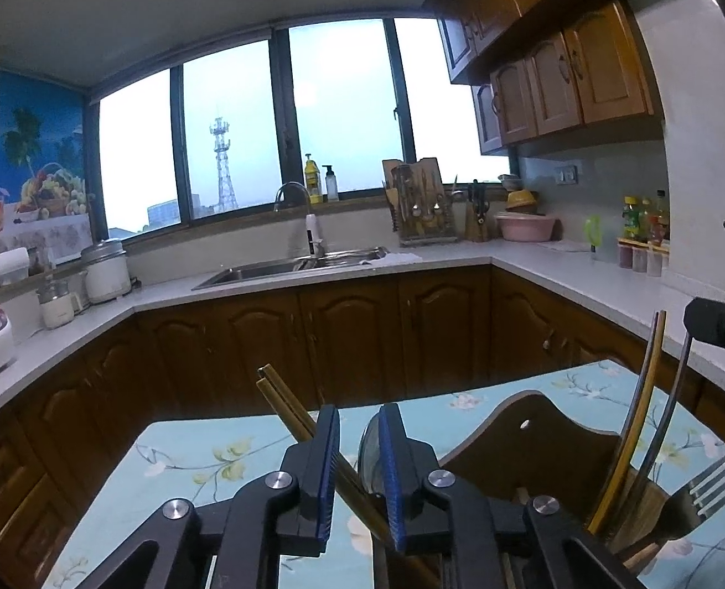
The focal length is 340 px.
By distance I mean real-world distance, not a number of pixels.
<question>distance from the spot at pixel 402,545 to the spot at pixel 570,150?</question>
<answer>~1.717m</answer>
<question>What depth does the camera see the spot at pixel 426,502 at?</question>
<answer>~0.071m</answer>
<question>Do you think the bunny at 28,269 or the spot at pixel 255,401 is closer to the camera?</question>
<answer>I don't see a bunny.</answer>
